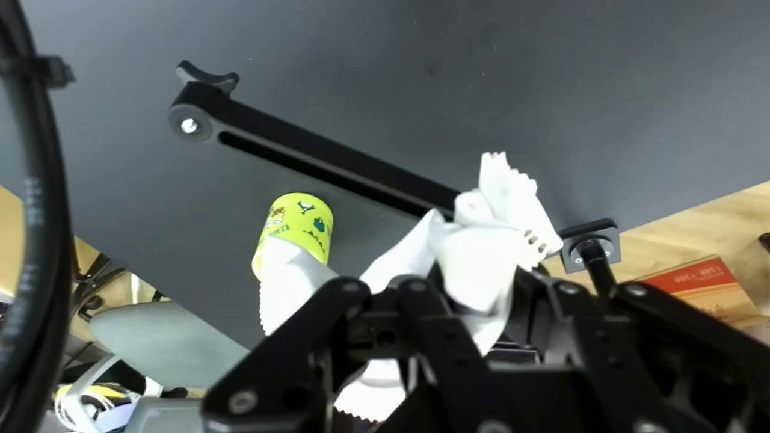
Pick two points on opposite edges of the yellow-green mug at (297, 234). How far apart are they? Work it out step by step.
True size ≈ 8.3 cm
Edge pixels: (263, 229), (330, 239)
Apparent size = √((330 − 263)² + (239 − 229)²) = 68 px
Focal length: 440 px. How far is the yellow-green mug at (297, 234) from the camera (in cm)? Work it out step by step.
Depth = focal length × true size ÷ apparent size = 440 × 8.3 ÷ 68 = 53.7 cm
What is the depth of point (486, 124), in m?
0.51
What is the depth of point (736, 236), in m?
1.81
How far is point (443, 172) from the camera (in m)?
0.55
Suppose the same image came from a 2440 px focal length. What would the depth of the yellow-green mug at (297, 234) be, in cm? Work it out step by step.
Depth = focal length × true size ÷ apparent size = 2440 × 8.3 ÷ 68 = 297.8 cm
